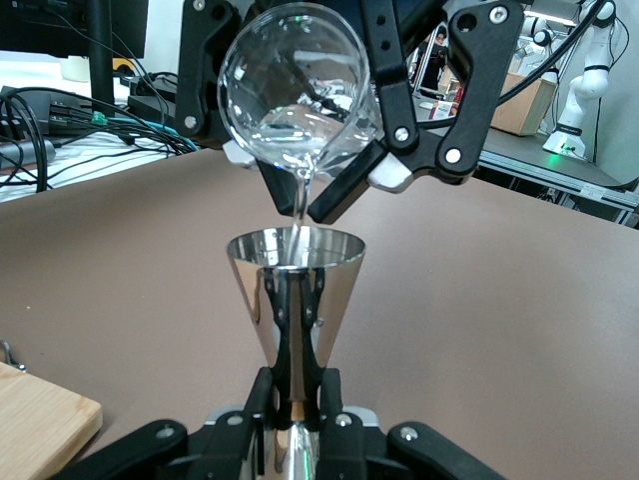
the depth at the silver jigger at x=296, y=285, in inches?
About 4.5 inches.

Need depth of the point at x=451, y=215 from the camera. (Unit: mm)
About 760 millimetres.

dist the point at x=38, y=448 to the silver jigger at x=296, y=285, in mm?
About 193 millimetres.

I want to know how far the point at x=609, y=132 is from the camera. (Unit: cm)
About 205.4 centimetres.

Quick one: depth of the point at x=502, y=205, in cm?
About 91.7 centimetres.

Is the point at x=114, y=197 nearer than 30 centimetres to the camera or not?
No.

